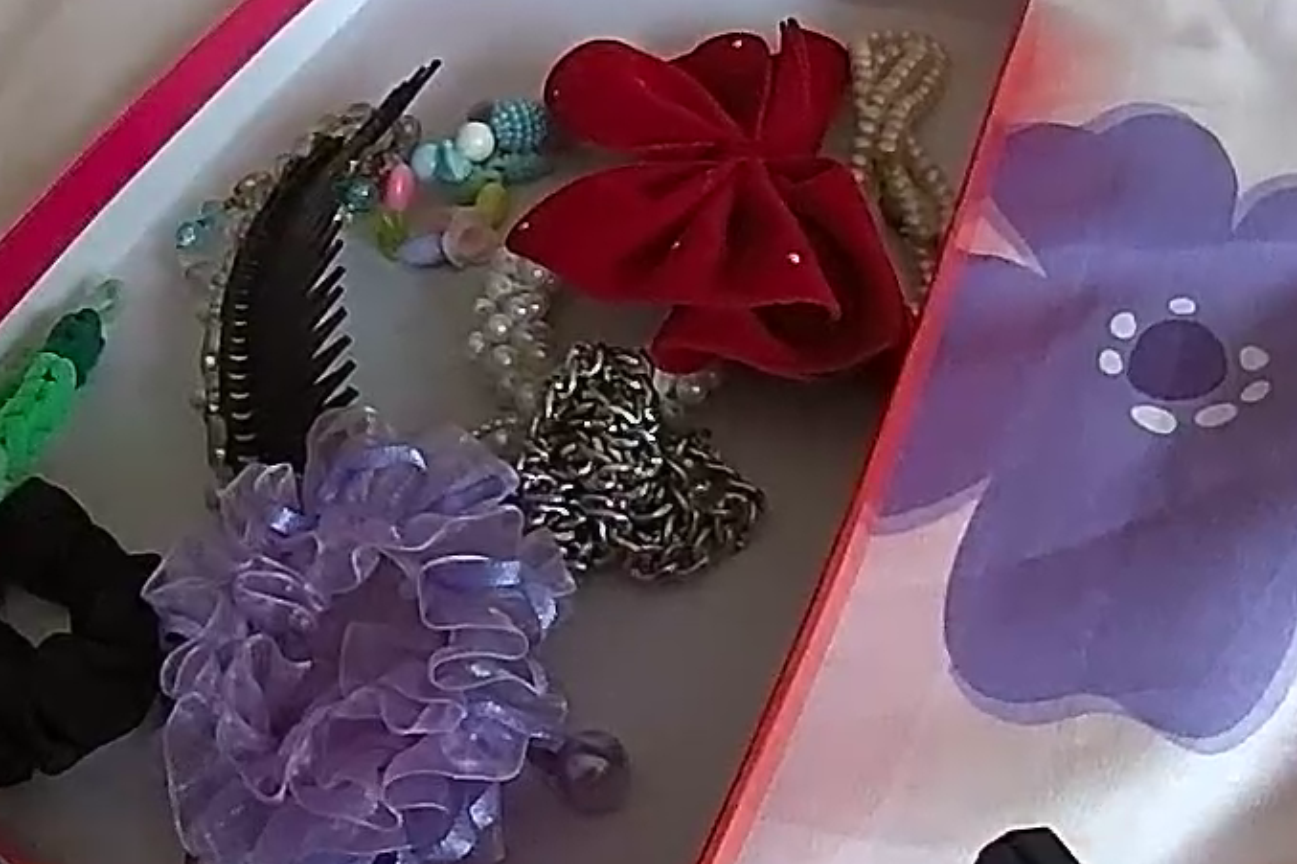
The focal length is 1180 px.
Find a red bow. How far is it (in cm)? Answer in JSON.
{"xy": [721, 213], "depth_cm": 21.6}
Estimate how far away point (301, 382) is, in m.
0.230
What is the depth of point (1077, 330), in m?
0.212
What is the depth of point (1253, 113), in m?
0.237
